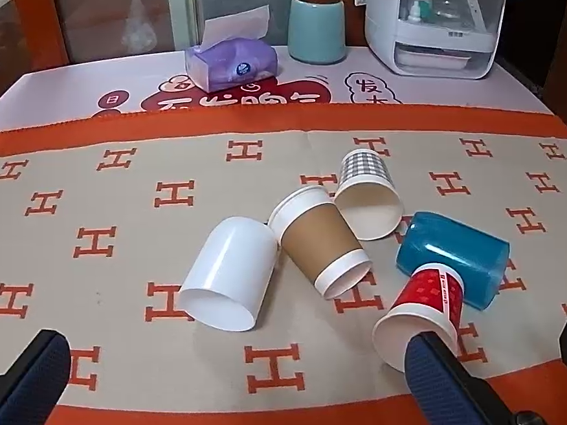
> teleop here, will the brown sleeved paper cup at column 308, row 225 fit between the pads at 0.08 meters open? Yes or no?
yes
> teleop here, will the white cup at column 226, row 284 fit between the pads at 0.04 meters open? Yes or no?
no
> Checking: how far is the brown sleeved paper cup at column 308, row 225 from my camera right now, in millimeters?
Along the camera's viewing axis, the brown sleeved paper cup at column 308, row 225 is 340 millimeters out.
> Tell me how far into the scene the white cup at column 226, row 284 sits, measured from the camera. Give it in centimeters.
Along the camera's viewing axis, the white cup at column 226, row 284 is 31.2 centimeters out.
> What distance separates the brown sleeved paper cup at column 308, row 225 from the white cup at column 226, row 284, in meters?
The brown sleeved paper cup at column 308, row 225 and the white cup at column 226, row 284 are 0.089 meters apart.
